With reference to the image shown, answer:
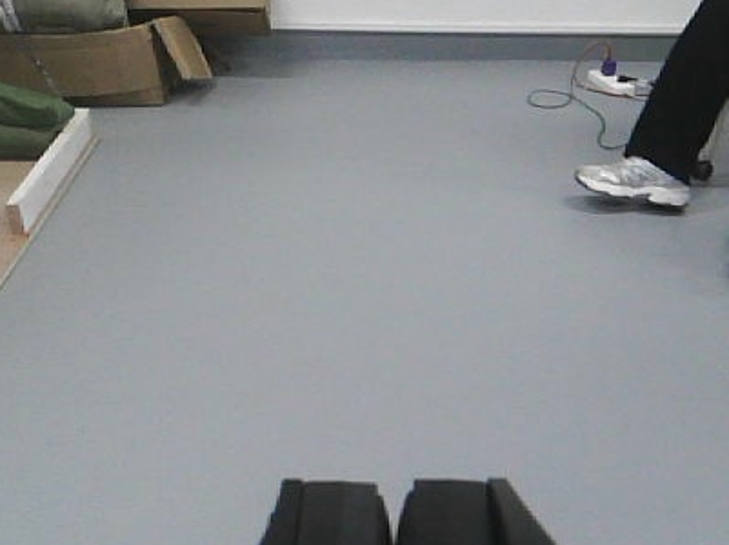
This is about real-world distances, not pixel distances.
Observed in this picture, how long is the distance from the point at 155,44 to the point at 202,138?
41.4 centimetres

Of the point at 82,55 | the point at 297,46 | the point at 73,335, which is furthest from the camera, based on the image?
the point at 297,46

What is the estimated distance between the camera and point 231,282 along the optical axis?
2.014 meters

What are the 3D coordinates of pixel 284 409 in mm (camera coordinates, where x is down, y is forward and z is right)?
(247, 1615, -143)

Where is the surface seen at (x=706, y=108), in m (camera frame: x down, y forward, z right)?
(-0.421, 2.308, 0.874)

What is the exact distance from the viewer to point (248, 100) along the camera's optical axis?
3078 mm

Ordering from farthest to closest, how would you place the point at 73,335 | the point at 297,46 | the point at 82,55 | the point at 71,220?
the point at 297,46 > the point at 82,55 > the point at 71,220 > the point at 73,335

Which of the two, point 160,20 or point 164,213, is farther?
point 160,20

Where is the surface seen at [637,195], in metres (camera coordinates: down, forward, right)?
(-0.202, 2.348, 0.712)

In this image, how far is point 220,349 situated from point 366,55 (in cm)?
200.9

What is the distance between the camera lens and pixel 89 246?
85.18 inches

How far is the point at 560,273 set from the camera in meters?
2.069

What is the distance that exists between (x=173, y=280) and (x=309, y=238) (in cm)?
35.6

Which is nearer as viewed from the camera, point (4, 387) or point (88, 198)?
point (4, 387)

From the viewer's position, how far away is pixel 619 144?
277.0cm

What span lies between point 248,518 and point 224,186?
4.158 ft

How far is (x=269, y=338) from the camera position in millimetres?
1819

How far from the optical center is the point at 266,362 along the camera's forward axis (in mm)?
1744

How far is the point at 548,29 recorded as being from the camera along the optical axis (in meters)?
3.454

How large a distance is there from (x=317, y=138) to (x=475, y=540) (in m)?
2.707

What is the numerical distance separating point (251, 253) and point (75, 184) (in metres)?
0.644

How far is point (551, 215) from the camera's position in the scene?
2335 millimetres

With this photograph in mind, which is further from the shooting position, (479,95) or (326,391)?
(479,95)
